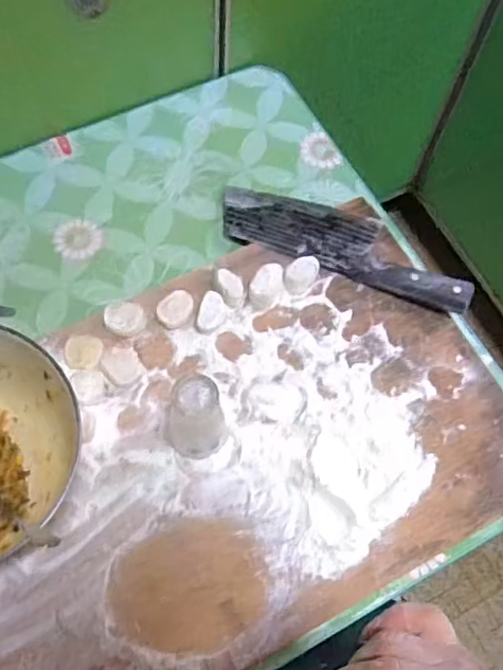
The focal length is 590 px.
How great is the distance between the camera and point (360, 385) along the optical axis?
0.564 meters

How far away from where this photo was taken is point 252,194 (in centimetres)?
68.1

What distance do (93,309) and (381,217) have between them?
31.2 cm

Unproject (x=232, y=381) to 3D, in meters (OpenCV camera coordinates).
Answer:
(-0.017, 0.049, 0.558)

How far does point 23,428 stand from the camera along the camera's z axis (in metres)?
0.525

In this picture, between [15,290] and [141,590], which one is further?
[15,290]

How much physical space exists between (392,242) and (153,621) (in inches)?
17.72

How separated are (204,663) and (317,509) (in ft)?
0.527

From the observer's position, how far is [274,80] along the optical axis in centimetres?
77.5

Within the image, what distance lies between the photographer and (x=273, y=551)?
0.481m

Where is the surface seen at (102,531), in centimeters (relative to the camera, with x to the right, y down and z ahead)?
(-12.8, 17.1, 48.2)

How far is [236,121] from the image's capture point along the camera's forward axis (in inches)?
29.14

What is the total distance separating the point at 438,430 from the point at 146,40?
589 mm

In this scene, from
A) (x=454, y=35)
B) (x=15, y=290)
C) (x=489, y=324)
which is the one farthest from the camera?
(x=489, y=324)

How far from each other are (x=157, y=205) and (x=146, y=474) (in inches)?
11.97

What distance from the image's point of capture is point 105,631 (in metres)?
0.440

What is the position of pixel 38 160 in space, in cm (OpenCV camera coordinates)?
(-23.1, -17.7, 70.3)

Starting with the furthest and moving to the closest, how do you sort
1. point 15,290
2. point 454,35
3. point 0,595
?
point 454,35, point 15,290, point 0,595

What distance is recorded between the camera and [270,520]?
49.5 centimetres

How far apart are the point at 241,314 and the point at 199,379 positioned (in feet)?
0.464

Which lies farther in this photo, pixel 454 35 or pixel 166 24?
pixel 454 35

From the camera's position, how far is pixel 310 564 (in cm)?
47.5

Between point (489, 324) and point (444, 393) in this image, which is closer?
point (444, 393)
